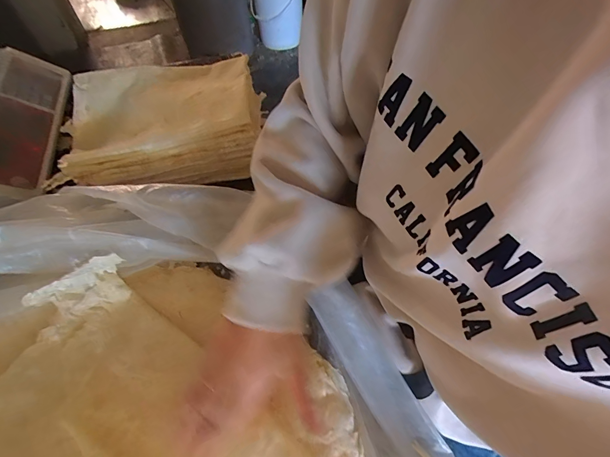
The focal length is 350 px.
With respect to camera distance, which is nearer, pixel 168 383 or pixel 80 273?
pixel 168 383

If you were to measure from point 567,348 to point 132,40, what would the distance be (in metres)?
2.365

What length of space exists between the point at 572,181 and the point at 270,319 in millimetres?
242

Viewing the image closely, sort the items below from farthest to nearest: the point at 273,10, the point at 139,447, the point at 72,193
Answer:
the point at 273,10 > the point at 72,193 > the point at 139,447

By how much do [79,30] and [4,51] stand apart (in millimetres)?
1376

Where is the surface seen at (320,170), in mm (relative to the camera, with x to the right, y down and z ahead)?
(16, -59, 348)

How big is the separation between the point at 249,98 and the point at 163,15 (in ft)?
7.319

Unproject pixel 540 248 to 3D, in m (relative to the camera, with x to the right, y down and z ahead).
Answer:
(0.118, 0.010, 0.174)

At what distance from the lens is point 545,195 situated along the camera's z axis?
0.162 meters

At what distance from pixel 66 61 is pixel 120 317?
1.826 meters

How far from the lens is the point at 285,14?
6.003 feet

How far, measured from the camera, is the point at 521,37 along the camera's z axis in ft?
0.542

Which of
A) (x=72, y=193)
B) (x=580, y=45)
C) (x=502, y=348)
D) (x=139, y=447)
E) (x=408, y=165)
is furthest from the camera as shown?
(x=72, y=193)

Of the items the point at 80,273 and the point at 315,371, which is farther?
the point at 80,273

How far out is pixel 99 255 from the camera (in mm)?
405

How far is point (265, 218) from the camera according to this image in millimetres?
328

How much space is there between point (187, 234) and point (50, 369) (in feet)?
0.655

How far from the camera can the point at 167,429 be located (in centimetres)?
33.5

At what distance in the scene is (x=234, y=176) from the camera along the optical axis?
538mm

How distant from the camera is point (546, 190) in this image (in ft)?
0.526

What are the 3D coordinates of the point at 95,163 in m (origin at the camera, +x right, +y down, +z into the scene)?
(-0.297, -0.092, 0.493)

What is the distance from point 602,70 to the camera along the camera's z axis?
12.9 cm

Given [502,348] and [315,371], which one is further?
[315,371]
